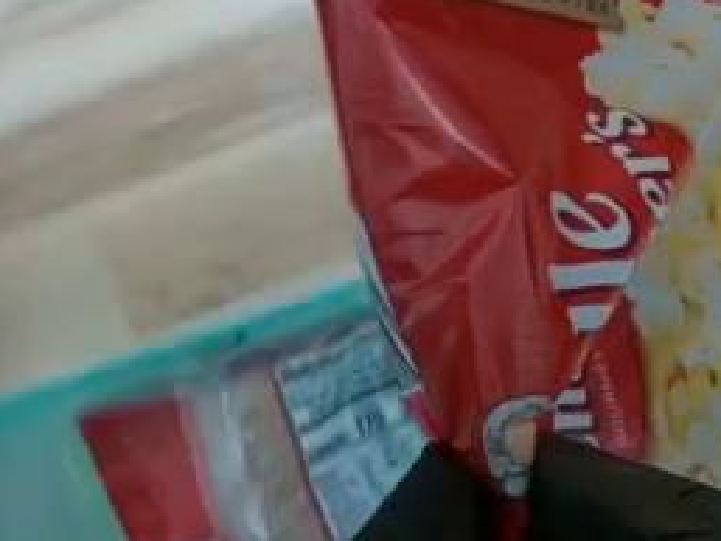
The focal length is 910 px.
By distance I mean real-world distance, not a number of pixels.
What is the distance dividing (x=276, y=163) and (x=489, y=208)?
0.185 m

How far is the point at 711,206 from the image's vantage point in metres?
0.112

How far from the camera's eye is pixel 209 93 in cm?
27.7

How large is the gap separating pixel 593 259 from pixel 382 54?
3.2 cm

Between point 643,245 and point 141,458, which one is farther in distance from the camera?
point 141,458

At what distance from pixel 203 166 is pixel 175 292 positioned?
3.9cm

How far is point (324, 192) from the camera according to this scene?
27.7cm

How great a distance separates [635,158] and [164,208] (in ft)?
0.636

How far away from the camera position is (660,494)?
7.1cm

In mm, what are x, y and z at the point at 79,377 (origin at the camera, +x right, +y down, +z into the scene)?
(-85, 33, 278)

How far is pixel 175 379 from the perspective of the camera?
10.80 inches

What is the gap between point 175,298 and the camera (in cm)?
27.8

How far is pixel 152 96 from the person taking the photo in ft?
0.910

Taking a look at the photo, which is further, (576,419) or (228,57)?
(228,57)

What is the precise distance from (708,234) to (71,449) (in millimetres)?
220

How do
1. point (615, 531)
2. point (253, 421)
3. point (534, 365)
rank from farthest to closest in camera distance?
point (253, 421) > point (534, 365) > point (615, 531)

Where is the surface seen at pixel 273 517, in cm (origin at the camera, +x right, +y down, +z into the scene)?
(-2.5, 7.1, 26.0)

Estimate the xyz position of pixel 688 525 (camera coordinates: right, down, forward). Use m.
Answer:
(0.023, 0.018, 0.063)

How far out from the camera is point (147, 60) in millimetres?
277

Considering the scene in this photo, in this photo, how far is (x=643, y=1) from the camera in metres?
0.111

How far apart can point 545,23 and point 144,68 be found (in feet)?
0.638

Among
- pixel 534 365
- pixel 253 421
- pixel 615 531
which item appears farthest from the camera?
pixel 253 421
